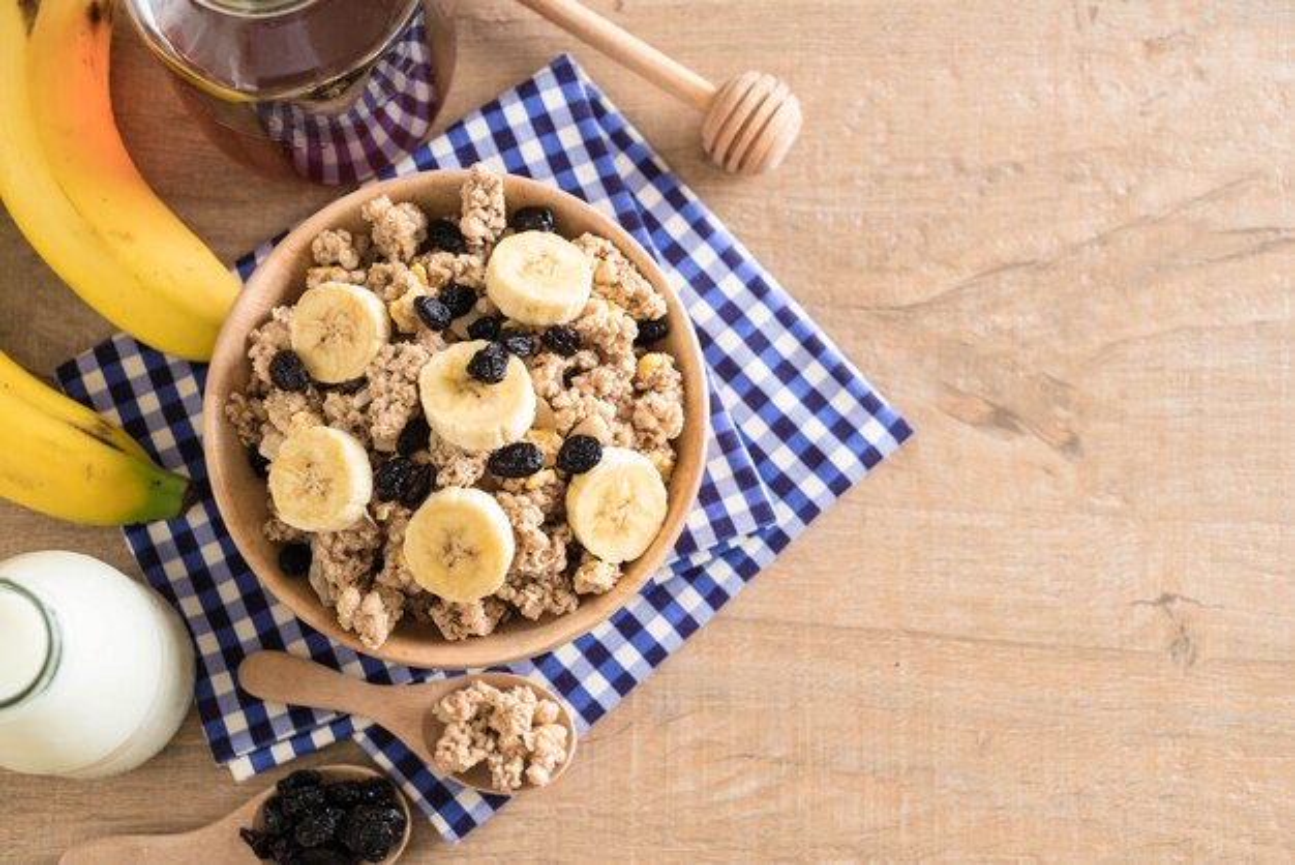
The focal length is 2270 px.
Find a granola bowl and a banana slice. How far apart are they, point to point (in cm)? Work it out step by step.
Granola bowl: at (431, 448), depth ≈ 62.2 cm
Banana slice: at (474, 400), depth ≈ 61.0 cm
Gap in the image plane ≈ 1.8 cm
Depth gap = 62.2 - 61.0 = 1.2 cm
Distance = √(gap in the image plane² + depth gap²) = √(1.8² + 1.2²) = 2.2 cm
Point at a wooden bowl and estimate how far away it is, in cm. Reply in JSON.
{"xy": [253, 495], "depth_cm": 64.2}
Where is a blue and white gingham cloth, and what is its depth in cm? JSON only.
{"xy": [723, 543], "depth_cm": 69.0}
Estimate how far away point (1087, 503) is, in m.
0.70
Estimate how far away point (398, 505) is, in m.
0.62
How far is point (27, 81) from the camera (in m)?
0.65
